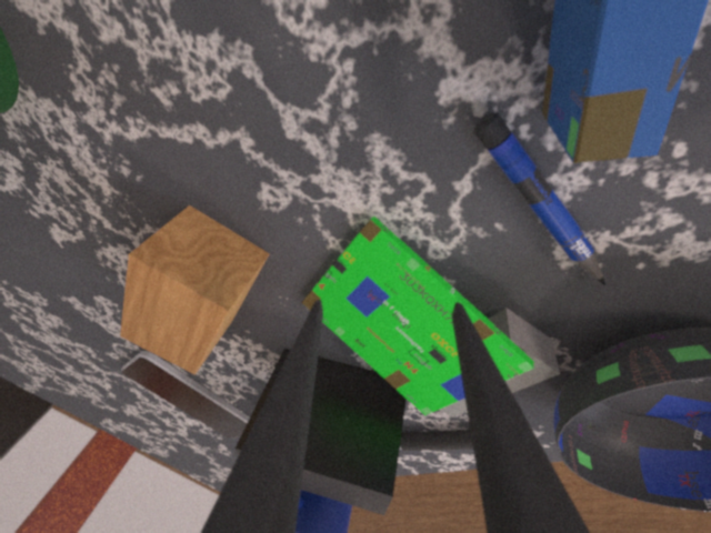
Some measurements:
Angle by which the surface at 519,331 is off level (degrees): 90
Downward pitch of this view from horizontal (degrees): 48
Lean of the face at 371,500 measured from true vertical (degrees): 90
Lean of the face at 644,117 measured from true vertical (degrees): 90
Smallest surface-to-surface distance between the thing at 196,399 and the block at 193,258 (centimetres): 12.5
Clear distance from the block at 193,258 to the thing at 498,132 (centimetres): 13.8
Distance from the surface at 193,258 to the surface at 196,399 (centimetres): 26.1
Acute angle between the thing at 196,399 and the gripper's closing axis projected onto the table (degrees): 48
